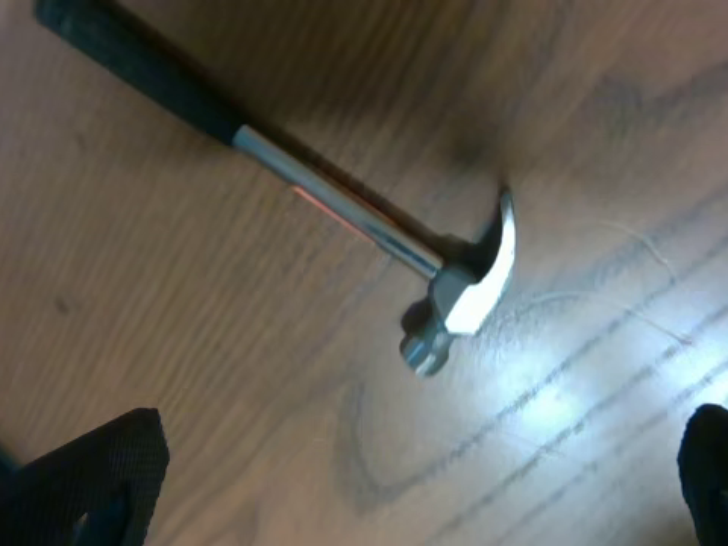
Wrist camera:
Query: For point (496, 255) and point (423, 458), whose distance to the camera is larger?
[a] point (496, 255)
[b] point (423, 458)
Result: [b]
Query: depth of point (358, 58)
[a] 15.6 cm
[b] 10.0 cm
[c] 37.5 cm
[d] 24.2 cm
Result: [a]
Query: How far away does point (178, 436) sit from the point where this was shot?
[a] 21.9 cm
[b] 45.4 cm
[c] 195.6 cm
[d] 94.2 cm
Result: [a]
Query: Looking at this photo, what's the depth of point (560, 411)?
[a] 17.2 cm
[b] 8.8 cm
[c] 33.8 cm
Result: [a]
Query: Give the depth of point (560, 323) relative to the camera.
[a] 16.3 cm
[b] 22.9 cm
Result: [a]
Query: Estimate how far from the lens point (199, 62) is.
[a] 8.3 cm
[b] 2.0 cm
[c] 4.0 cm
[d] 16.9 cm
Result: [d]
